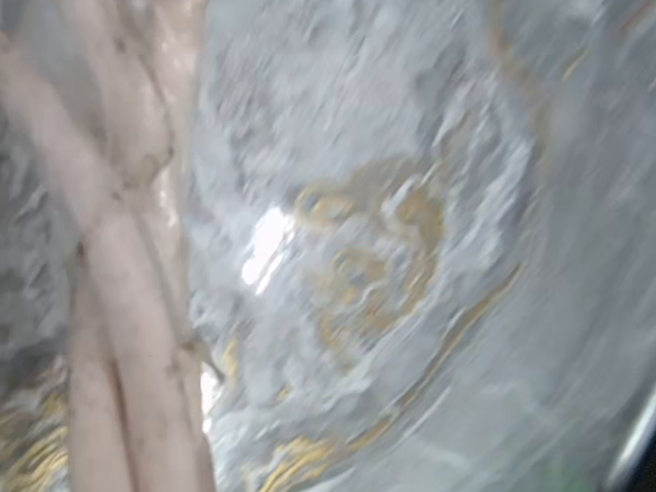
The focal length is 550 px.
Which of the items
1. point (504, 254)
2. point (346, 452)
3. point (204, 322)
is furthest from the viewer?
point (504, 254)

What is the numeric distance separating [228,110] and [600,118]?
0.382ft

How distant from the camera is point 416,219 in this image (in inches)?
6.53

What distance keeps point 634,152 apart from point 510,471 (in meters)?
0.099

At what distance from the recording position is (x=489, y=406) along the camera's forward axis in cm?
18.6

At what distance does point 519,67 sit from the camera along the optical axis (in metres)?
0.179

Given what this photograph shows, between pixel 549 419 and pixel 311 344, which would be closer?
pixel 311 344

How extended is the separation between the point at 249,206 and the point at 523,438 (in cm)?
11.9

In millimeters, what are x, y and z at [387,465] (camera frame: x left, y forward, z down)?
(-17, 169, 62)

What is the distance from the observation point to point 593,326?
0.203 meters

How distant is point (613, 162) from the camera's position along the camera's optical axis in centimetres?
20.0

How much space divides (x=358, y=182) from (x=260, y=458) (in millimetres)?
74

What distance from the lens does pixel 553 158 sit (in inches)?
7.42

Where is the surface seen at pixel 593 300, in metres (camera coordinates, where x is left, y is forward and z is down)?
(-0.079, 0.202, 0.018)

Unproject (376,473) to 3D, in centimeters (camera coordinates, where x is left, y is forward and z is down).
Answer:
(-1.4, 16.7, 6.4)

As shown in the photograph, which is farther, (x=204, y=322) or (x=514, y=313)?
(x=514, y=313)

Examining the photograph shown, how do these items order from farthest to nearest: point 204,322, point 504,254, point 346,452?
1. point 504,254
2. point 346,452
3. point 204,322

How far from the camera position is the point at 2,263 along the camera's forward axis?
109 millimetres

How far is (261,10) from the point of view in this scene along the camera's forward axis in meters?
0.138

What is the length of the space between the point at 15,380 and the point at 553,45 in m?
0.168

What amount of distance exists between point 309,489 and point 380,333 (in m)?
0.046

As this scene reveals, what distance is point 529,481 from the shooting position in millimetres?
198

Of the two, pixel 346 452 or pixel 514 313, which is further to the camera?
pixel 514 313
